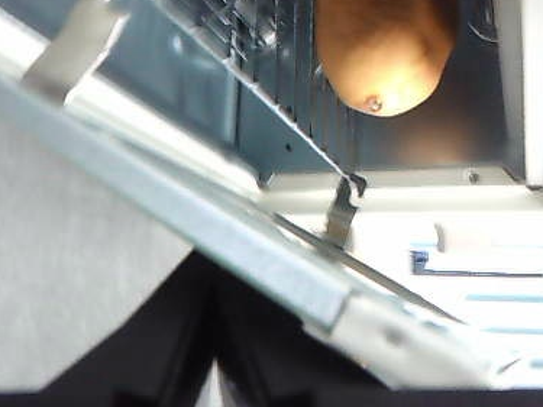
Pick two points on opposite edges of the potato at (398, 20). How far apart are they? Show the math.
Real size ~ 5.9 cm
Endpoints: (314, 20), (459, 20)
Size in the image = 459 - 314 = 145 px
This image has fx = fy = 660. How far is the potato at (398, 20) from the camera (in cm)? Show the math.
Depth = focal length * real size / size in the image = 660 * 5.9 / 145 = 26.9 cm
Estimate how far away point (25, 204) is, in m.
0.272
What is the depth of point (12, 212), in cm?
26.4
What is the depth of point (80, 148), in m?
0.104
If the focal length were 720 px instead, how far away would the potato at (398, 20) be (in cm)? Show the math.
Depth = focal length * real size / size in the image = 720 * 5.9 / 145 = 29.3 cm
